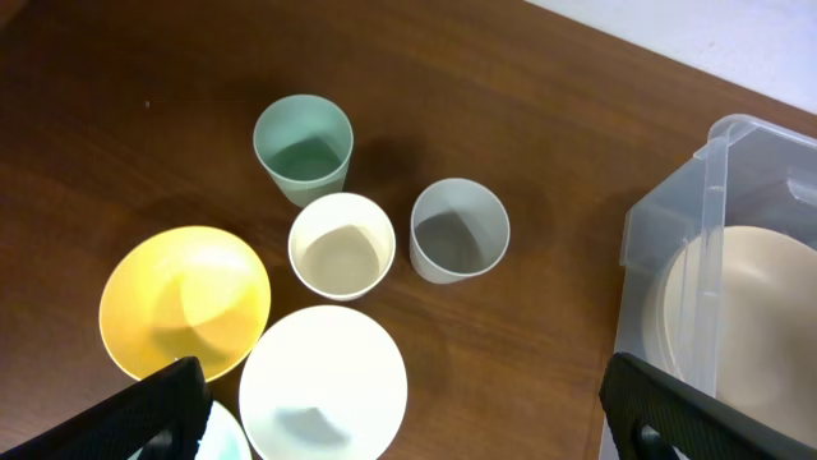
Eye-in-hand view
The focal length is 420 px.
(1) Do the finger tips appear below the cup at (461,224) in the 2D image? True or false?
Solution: True
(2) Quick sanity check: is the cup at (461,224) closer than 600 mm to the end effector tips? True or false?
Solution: True
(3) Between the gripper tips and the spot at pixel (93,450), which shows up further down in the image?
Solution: The spot at pixel (93,450)
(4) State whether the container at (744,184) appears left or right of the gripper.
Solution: Right
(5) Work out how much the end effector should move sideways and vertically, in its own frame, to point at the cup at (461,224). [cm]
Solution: 4.8 cm right, 9.1 cm down
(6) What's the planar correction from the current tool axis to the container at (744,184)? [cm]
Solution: 29.3 cm right, 4.9 cm down
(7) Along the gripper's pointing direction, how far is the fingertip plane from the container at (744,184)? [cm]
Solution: About 27.0 cm
